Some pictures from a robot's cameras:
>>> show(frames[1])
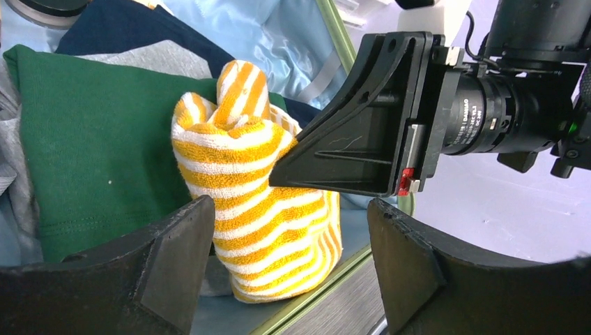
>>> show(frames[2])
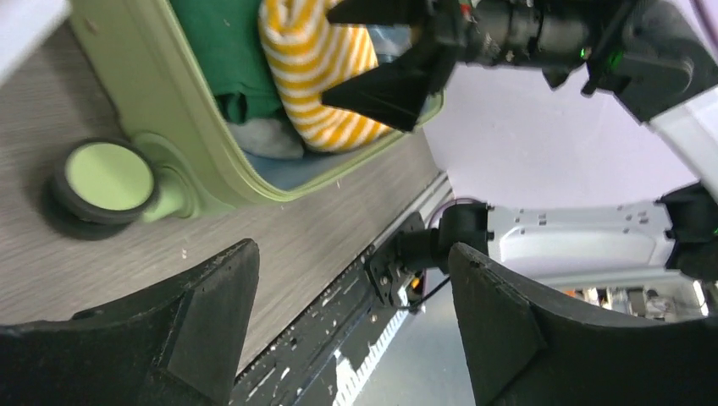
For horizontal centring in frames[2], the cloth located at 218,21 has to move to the right.
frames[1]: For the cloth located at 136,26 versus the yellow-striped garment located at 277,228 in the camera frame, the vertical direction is up.
